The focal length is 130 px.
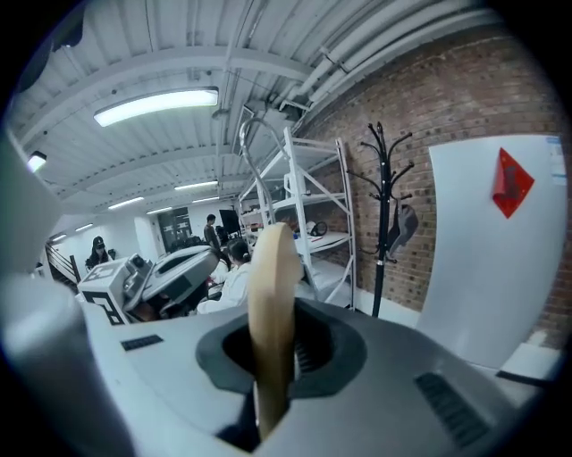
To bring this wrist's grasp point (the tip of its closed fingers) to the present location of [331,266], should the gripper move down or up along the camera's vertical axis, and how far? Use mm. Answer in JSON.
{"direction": "down", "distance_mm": 396}

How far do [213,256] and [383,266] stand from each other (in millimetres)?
882

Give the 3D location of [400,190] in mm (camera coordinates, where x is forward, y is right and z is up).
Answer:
(862, 890, 312)

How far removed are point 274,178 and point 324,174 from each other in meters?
0.71

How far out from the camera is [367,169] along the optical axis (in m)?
1.06

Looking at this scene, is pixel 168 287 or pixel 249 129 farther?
pixel 249 129

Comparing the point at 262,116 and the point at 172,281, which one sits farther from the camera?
the point at 262,116

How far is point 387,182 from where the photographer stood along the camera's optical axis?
571 millimetres

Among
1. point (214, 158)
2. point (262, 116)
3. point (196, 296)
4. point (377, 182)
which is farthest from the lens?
point (214, 158)

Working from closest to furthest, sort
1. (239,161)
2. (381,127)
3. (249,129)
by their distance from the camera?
(381,127), (249,129), (239,161)

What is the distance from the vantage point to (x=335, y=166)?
1.37 meters

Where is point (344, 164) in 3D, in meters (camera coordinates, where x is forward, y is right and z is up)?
(1.169, 0.544, 0.629)

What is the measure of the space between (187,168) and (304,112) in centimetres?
297.4

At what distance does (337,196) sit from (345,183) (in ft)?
0.50

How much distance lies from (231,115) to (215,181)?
213.9 centimetres

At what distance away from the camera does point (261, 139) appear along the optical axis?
1.88 metres

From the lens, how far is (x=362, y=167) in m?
1.10

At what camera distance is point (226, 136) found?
2.00 m

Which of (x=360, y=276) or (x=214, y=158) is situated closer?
(x=360, y=276)

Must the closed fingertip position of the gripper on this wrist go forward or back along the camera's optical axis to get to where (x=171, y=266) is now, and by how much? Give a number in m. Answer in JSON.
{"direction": "forward", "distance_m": 0.046}

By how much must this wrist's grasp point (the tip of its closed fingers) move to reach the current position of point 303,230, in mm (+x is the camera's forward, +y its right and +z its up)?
(903, 124, 48)

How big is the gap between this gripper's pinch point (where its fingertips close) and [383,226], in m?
0.76

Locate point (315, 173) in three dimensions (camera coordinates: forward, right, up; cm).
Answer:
(168.9, 35.9, 74.7)

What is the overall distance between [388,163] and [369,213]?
694 millimetres

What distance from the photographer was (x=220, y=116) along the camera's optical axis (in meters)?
1.07

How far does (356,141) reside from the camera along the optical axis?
107.3 centimetres

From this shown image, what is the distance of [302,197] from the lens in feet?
3.41
